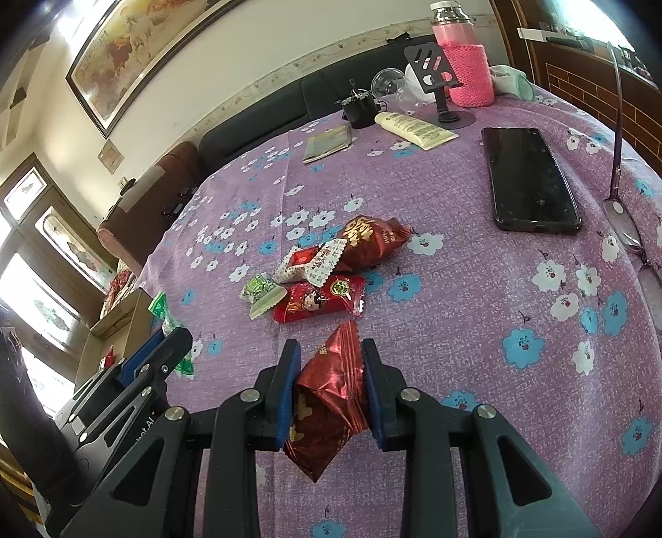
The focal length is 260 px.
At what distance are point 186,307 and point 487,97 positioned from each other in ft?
1.710

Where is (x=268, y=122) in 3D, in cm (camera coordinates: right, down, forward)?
(-35.9, -91.3, 124.1)

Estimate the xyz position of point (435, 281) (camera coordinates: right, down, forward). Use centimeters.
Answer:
(6.9, 0.1, 15.7)

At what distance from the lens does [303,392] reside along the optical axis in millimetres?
92

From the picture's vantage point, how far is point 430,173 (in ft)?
0.736

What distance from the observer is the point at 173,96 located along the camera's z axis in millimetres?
1227

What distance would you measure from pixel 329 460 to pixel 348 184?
10.26 inches

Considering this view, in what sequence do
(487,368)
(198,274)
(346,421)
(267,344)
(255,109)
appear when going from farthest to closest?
(255,109) → (198,274) → (267,344) → (487,368) → (346,421)

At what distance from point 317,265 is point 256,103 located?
62.22 inches

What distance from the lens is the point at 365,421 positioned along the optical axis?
0.279 feet

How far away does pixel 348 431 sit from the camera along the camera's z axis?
0.085 m

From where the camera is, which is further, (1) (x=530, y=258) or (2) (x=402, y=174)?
(2) (x=402, y=174)

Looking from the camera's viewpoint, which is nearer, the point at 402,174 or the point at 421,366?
the point at 421,366

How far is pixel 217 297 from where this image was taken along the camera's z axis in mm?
255

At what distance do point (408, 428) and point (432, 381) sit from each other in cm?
6.3

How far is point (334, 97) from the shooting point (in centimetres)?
109.3

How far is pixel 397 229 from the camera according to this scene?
0.545 feet

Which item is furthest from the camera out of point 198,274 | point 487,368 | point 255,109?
point 255,109

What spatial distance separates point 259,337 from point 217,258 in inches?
6.37

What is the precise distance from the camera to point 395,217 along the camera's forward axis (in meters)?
0.209

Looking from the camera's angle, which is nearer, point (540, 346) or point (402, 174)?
point (540, 346)

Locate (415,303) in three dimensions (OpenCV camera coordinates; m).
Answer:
(0.054, 0.015, 0.155)

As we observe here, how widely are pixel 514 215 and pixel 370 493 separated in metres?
0.199
